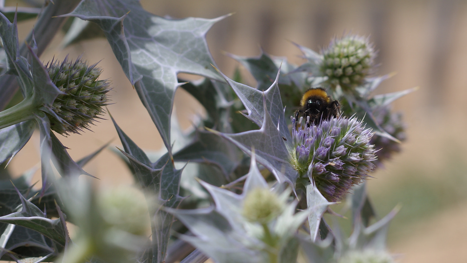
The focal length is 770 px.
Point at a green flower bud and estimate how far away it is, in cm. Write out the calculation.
Location: (76, 95)
Opposite edges: (72, 132), (80, 58)
Size in the image = sqrt((80 - 72)^2 + (132 - 58)^2) = 74 px
Physical size ≈ 1.8 cm
Depth = focal length * physical size / size in the image = 770 * 1.8 / 74 = 18.7 cm
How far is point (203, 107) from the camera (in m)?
0.24
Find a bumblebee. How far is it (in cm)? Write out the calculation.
Location: (318, 106)
Opposite edges: (301, 106), (340, 106)
Size in the image = 340 - 301 = 39 px
Physical size ≈ 1.1 cm
Depth = focal length * physical size / size in the image = 770 * 1.1 / 39 = 21.7 cm
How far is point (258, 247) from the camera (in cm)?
15.4
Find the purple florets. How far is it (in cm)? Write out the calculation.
Location: (334, 154)
Opposite edges: (291, 135), (371, 170)
Size in the image = sqrt((371 - 291)^2 + (170 - 135)^2) = 87 px
Physical size ≈ 2.2 cm
Depth = focal length * physical size / size in the image = 770 * 2.2 / 87 = 19.5 cm
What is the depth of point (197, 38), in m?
0.22
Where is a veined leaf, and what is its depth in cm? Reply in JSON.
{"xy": [150, 47], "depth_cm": 21.5}
